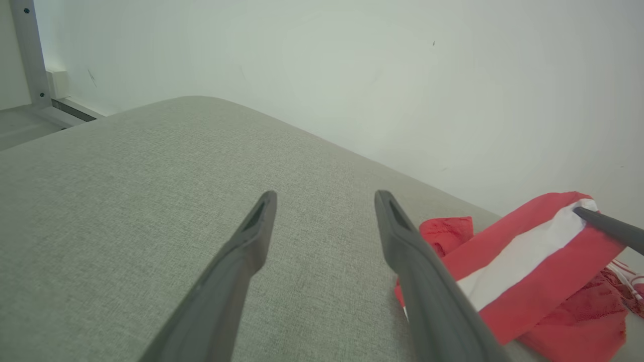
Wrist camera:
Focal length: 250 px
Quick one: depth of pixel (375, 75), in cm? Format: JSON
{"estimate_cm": 59.3}

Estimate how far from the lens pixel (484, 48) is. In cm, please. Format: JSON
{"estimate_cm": 52.5}

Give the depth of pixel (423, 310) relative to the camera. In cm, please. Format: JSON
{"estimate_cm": 6.5}

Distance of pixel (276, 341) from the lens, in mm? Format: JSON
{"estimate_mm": 178}

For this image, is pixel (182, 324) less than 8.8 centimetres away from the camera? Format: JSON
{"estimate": true}

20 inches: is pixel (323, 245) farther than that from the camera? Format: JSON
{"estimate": false}

